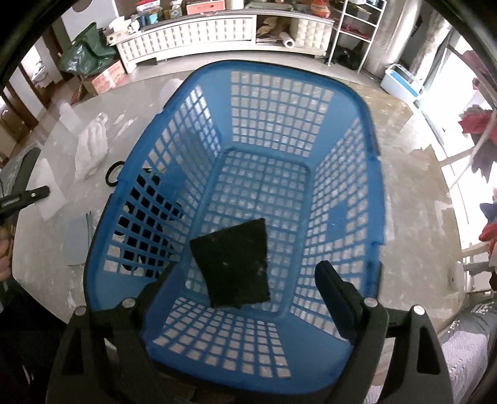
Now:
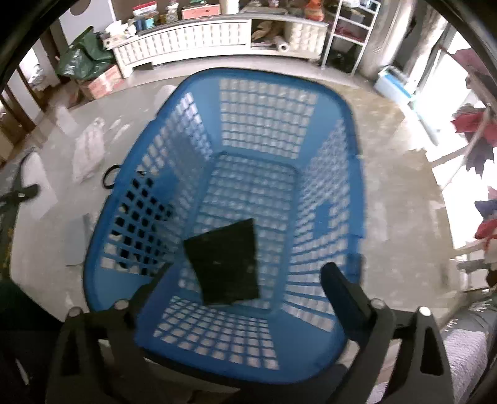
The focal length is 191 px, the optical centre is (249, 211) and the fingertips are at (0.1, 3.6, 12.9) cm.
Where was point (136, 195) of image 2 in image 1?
[141, 193]
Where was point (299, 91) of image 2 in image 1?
[313, 87]
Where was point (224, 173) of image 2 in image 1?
[233, 170]
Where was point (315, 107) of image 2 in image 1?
[330, 104]
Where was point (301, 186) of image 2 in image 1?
[313, 186]
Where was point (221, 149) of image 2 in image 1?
[231, 145]
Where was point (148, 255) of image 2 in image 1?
[153, 256]
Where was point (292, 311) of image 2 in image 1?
[301, 315]
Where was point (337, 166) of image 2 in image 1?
[353, 166]
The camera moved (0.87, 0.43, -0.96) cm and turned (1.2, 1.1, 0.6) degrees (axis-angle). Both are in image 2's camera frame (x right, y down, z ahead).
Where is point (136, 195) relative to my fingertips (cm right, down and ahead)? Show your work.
Same point in image 1: (141, 193)
Lens distortion: too large to triangulate
Depth ≈ 14.4 cm
Right of the camera ≈ -9.8 cm
Down from the camera ≈ -1.4 cm
From the fingertips = (right, down, depth) - fingertips = (-9.8, -1.4, 14.4) - (0.1, 3.6, 12.9) = (-9.9, -5.0, 1.5) cm
Would closing now pinch that exact spot? no
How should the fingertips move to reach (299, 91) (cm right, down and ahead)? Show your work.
Same point in image 1: (313, 87)
Lens distortion: too large to triangulate
Depth ≈ 18.2 cm
Right of the camera ≈ 5.8 cm
Down from the camera ≈ -13.8 cm
From the fingertips = (right, down, depth) - fingertips = (5.8, -13.8, 18.2) - (0.1, 3.6, 12.9) = (5.7, -17.4, 5.3) cm
Would closing now pinch that exact spot? no
